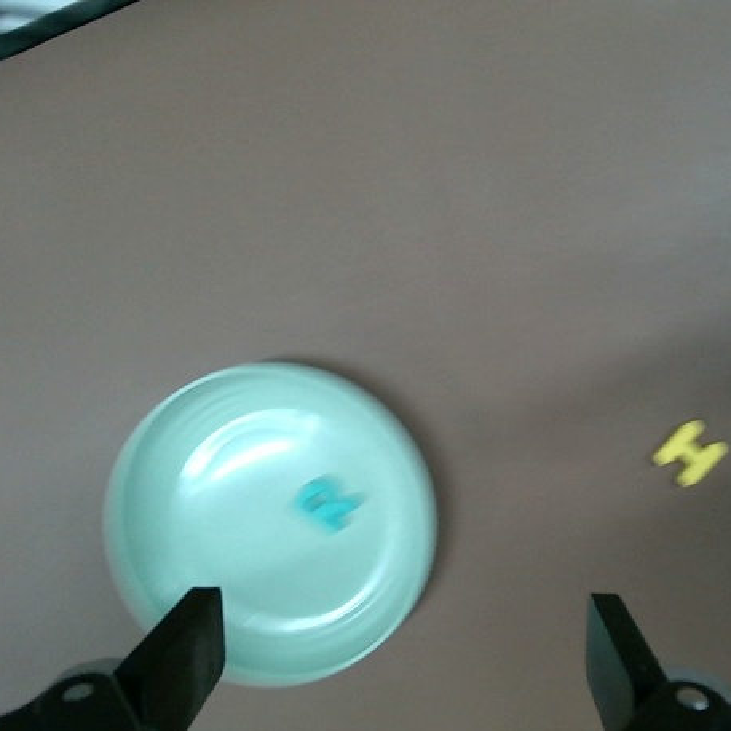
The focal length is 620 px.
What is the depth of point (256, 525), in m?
0.401
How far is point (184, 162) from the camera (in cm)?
39.1
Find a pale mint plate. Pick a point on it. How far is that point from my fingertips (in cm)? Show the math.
Where the fingertips would meet: at (406, 623), depth ≈ 16.4 cm
Pale mint plate: at (272, 486), depth ≈ 39.8 cm
Ahead = object depth − fingertip depth = 39.8 − 16.4 = 23.4 cm
Right of the fingertips ≈ -10.1 cm
Down from the fingertips ≈ 0.0 cm
Straight-line distance = √(ahead² + right² + down²) = √(23.4² + (-10.1)² + 0.0²) = 25.5 cm
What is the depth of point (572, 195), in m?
0.382
